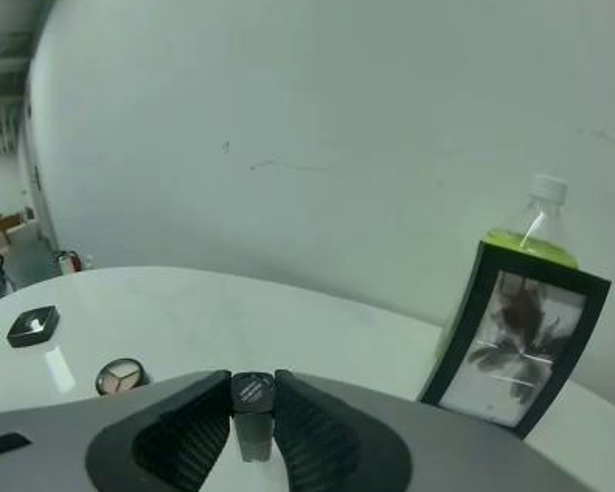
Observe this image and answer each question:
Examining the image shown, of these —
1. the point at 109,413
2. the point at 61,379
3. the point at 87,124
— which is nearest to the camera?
the point at 109,413

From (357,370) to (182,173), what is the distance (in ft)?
1.58

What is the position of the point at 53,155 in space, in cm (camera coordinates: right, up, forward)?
(-172.8, 68.2, 100.8)

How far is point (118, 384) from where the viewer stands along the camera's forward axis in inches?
5.88

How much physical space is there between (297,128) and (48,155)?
85.67 inches

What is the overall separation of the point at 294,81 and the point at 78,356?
458mm

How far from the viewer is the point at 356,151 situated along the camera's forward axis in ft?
0.97

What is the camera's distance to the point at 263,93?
0.32 m

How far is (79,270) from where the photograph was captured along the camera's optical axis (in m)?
1.19

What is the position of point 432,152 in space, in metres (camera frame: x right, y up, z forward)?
(0.147, 0.107, 0.260)

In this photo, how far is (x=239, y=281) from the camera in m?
0.37

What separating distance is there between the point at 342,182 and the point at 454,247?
16.2 centimetres

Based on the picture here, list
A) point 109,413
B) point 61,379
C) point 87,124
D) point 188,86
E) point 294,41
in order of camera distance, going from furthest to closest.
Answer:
point 87,124 > point 188,86 > point 294,41 > point 61,379 > point 109,413

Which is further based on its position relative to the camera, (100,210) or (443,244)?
(100,210)

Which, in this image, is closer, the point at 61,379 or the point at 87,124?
the point at 61,379

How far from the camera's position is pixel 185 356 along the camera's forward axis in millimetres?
219

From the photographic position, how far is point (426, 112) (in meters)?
0.25

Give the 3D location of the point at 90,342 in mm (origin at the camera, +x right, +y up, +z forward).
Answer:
(-262, -121, 200)

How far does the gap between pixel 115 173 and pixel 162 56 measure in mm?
425

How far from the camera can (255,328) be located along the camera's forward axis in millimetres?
276

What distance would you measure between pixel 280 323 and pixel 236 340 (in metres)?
0.06

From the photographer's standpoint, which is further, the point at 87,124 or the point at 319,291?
the point at 87,124

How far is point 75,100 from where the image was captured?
0.64 meters
